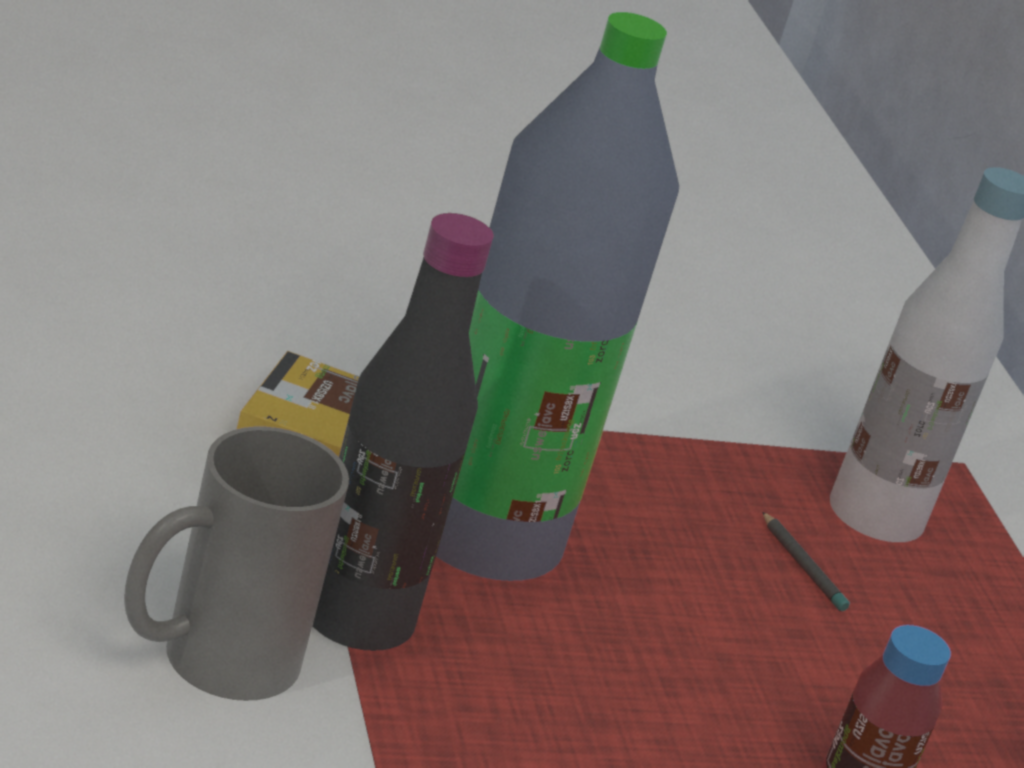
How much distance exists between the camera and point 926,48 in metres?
2.288

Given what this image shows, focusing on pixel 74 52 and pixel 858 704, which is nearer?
pixel 858 704

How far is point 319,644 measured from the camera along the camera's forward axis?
3.873 ft

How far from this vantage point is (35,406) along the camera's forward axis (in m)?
1.296

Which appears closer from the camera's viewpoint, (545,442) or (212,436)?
(545,442)

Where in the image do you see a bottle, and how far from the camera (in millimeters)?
(932, 374), 1334 millimeters

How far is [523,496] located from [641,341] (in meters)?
0.316

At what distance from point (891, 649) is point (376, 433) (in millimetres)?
270

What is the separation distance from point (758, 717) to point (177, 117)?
0.661m

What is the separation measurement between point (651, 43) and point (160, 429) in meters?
0.370

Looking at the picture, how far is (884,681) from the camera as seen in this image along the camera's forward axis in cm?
113.4

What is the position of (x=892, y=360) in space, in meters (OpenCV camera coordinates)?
(0.220, -0.014, 1.351)

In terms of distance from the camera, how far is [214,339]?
4.596 feet

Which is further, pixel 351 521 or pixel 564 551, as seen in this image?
pixel 564 551

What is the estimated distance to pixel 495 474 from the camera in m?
1.228

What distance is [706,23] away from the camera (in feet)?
6.681

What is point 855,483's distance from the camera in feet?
4.551

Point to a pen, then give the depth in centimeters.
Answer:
[807,563], 133.9 centimeters

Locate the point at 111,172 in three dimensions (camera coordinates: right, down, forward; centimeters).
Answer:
(-26.5, -14.0, 154.5)
